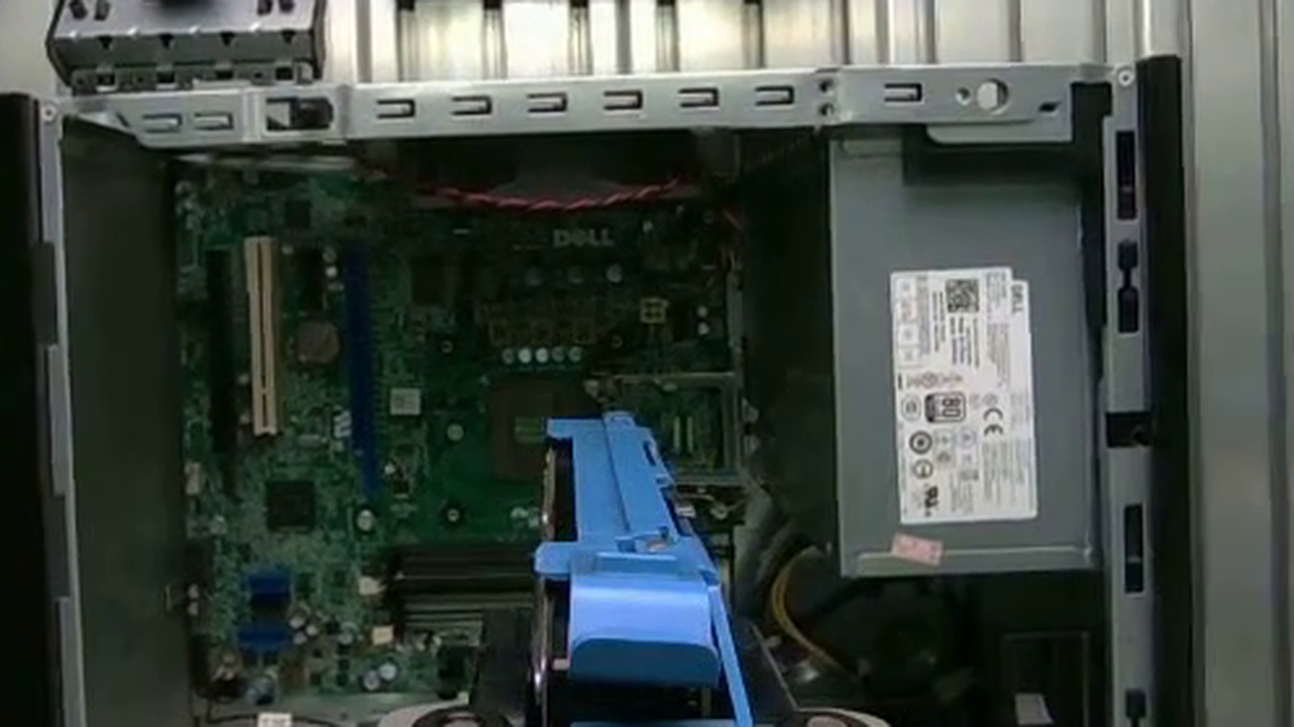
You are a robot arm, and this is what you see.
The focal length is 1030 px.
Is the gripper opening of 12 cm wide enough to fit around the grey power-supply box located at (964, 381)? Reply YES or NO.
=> YES.
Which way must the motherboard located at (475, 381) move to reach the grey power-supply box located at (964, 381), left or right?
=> right
